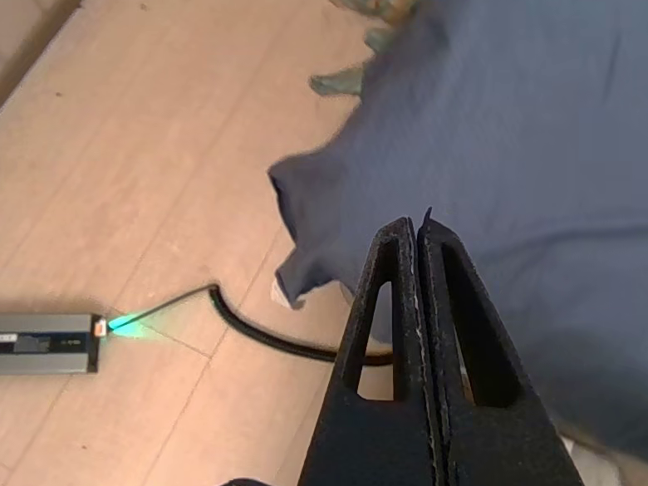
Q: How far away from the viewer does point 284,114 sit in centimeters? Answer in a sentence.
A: It's roughly 129.7 cm from the lens.
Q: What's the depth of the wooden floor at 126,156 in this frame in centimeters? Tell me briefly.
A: Depth: 126.1 cm.
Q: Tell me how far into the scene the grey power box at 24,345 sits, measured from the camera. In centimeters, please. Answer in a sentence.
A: The depth is 107.4 cm.
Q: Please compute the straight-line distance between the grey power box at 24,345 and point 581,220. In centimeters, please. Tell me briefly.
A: approx 102.4 cm
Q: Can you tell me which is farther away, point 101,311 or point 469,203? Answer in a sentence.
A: Point 101,311 is further.
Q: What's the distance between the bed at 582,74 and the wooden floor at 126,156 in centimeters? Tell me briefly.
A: Close to 102.2 cm.
